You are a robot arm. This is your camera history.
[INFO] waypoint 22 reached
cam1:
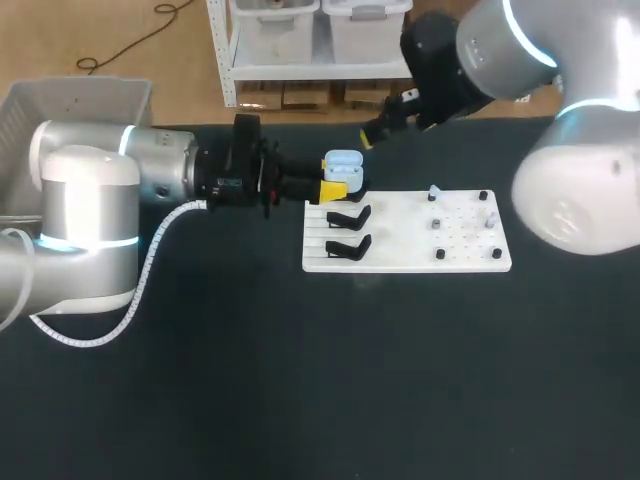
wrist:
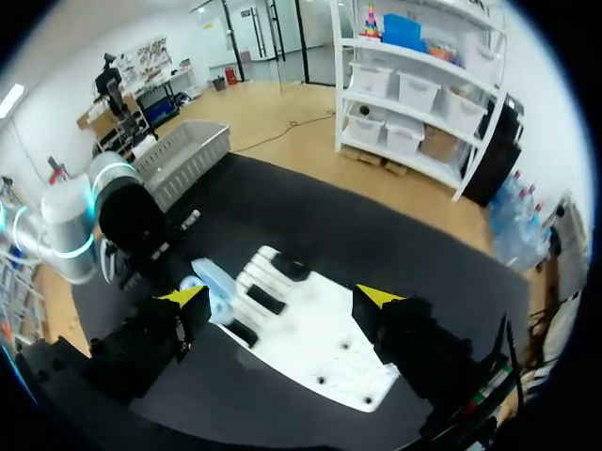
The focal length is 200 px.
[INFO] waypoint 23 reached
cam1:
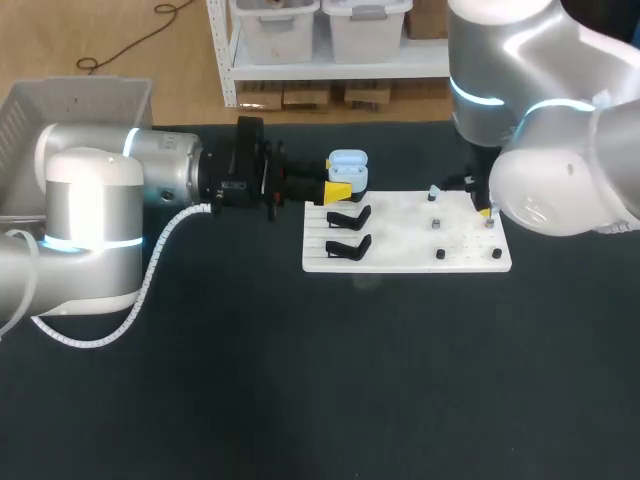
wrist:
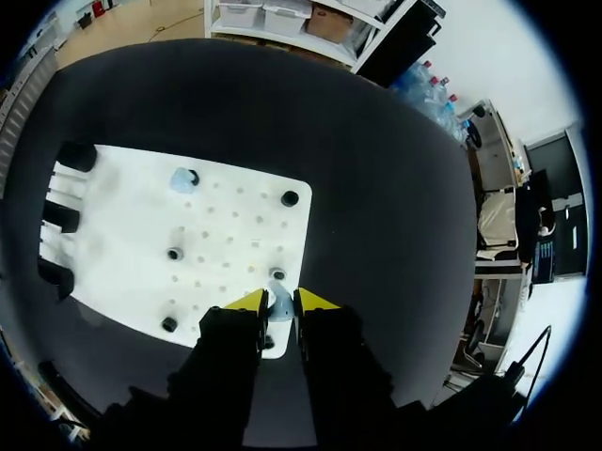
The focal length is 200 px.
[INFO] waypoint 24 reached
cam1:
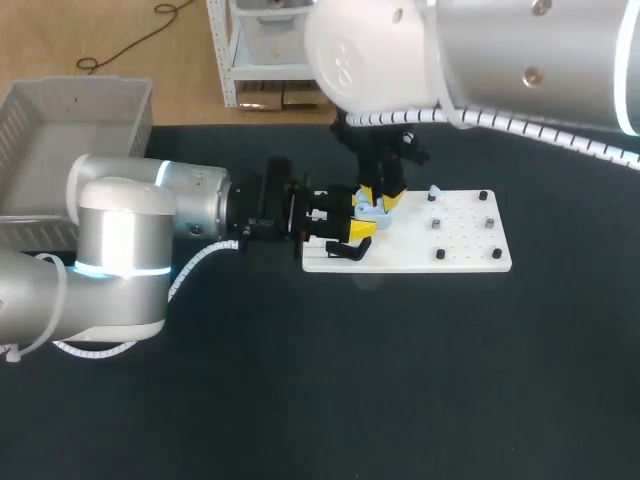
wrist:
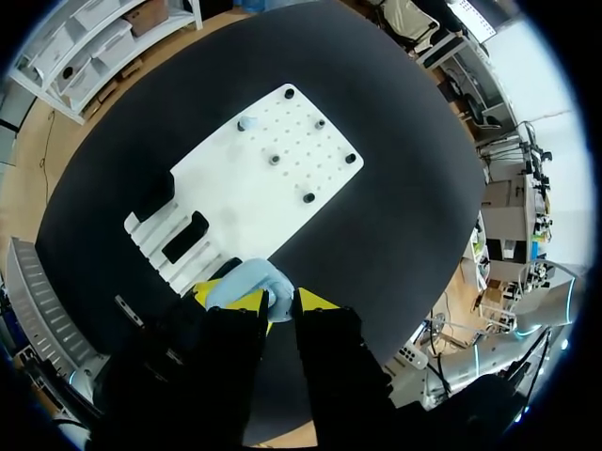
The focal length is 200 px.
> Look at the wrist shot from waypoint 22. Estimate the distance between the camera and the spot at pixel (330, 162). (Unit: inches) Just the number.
62.9
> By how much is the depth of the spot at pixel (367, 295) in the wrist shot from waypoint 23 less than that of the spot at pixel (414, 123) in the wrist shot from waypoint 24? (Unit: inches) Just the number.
4.4
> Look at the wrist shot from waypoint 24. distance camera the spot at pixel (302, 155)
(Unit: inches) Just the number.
9.3
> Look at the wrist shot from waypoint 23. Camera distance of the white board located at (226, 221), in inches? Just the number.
5.8
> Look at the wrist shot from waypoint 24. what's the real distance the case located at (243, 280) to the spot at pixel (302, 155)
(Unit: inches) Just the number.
7.1
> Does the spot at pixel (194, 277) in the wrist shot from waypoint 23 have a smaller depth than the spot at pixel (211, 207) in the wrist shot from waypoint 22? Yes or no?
Yes
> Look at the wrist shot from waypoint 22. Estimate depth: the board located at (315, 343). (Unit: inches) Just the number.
9.3
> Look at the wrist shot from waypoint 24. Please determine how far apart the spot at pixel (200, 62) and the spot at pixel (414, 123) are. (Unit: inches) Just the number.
15.1
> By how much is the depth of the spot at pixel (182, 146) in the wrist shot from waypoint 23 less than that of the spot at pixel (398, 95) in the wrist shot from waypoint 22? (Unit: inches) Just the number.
36.3
